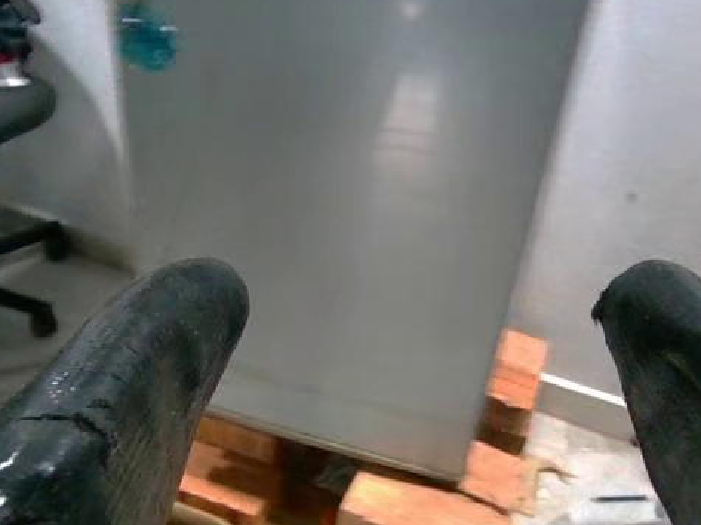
Given point (427, 485) and point (211, 162), the farther one from the lens is point (427, 485).
In this photo, of point (454, 479) and point (574, 445), the more distant one is point (574, 445).
Between point (221, 40) and point (445, 453), the more distant from the lens is point (445, 453).
In this image, the depth of point (500, 497) is roughly 757 mm.
A string stretched from point (445, 453) to point (454, 479) would measure 49 mm.
The distance from point (221, 40) to point (427, 485) is 577 mm.
Straight-line distance, point (500, 497) to point (211, 162): 541 mm.
